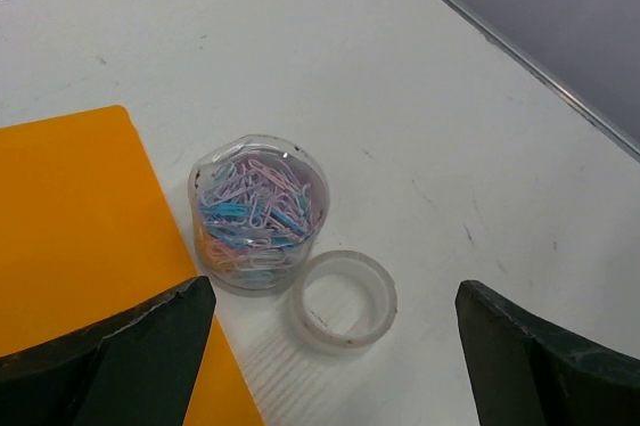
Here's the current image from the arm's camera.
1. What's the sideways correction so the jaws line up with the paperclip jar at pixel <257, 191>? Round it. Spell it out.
Three centimetres left
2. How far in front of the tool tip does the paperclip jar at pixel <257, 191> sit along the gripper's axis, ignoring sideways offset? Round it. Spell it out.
Six centimetres
